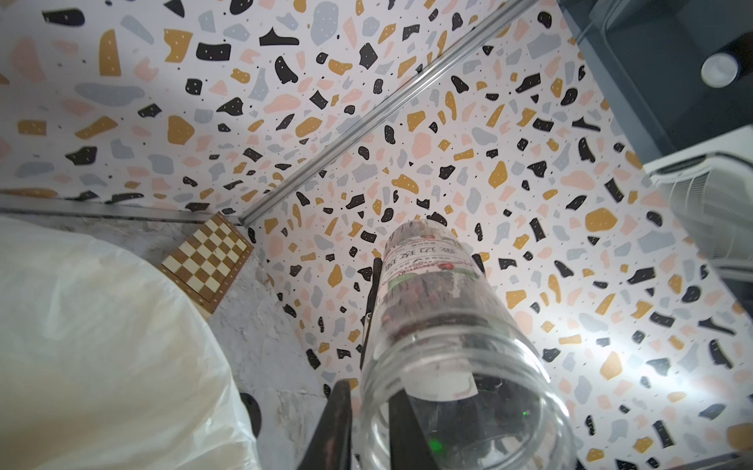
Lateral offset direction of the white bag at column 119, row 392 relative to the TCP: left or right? left
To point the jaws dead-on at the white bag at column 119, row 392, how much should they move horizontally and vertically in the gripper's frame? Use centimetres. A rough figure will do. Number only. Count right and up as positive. [-17, -7]
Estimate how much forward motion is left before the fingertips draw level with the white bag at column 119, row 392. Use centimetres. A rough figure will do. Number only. 5
